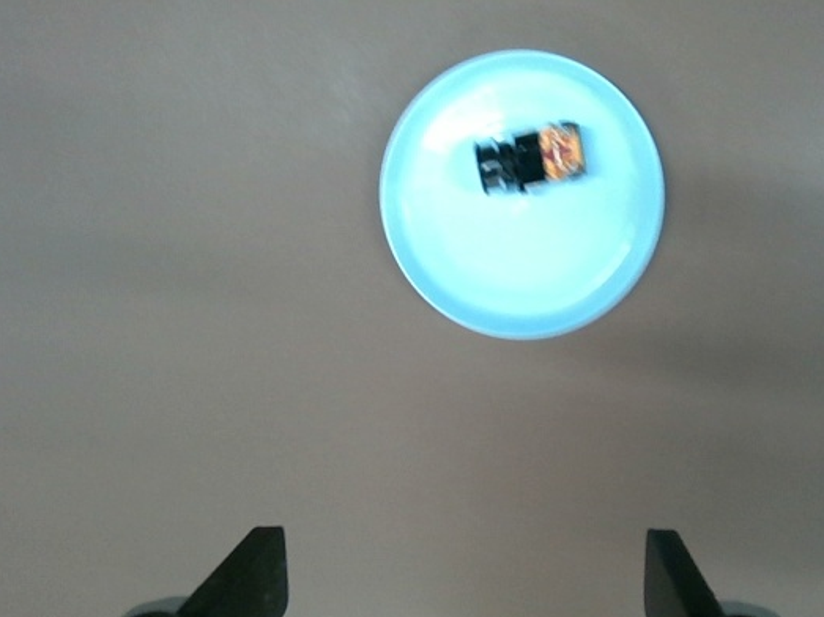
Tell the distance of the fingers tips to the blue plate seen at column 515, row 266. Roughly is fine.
29 cm.
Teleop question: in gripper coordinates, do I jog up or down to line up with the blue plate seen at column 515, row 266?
Up.
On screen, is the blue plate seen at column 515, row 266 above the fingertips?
Yes.
